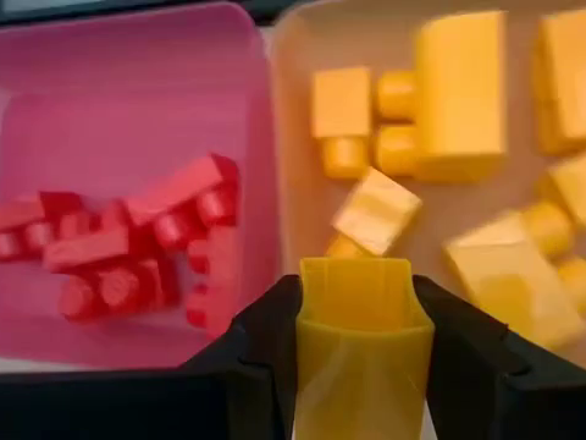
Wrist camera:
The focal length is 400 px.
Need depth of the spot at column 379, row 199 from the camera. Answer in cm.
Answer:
19.4cm
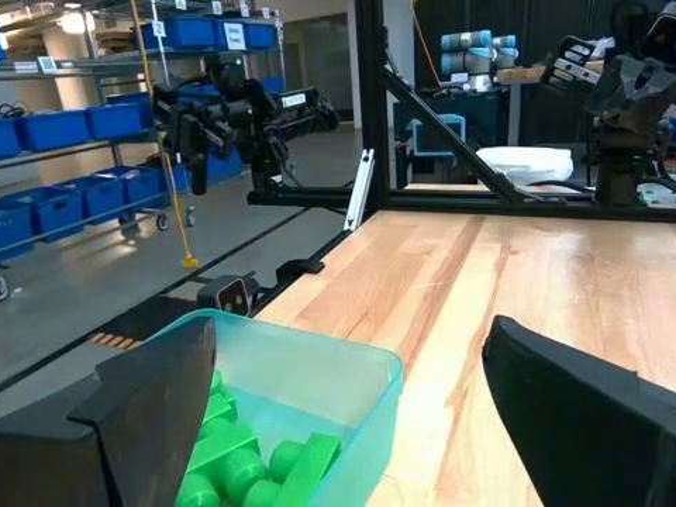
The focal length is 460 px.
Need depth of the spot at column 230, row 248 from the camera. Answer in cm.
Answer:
313.9cm
